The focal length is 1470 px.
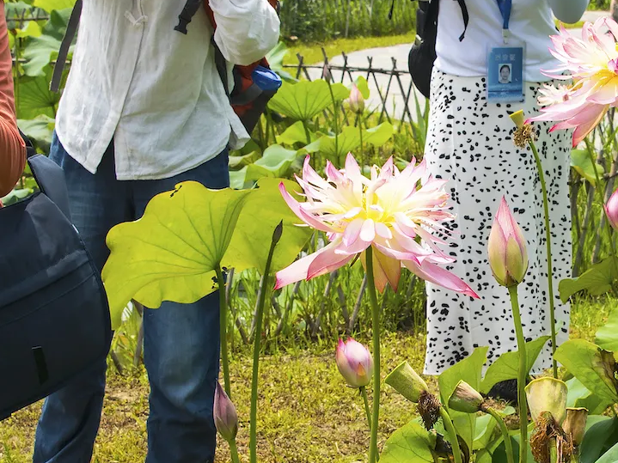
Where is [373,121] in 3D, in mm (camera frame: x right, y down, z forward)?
(258, -430, 5780)

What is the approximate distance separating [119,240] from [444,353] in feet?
6.21

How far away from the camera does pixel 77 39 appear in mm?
2791

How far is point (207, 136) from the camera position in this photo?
265 centimetres

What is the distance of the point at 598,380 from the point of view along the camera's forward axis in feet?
6.67

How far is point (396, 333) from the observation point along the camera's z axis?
13.7ft

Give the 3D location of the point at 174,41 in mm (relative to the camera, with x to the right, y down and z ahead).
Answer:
(-226, -327, 2603)

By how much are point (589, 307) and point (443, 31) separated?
134cm

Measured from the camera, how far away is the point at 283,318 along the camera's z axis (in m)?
4.04

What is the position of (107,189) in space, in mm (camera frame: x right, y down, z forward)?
(-344, -73, 2656)

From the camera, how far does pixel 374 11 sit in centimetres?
1196

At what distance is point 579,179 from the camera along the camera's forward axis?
409cm

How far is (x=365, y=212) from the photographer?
132 centimetres

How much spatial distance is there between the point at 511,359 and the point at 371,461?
65cm

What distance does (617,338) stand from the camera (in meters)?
2.03
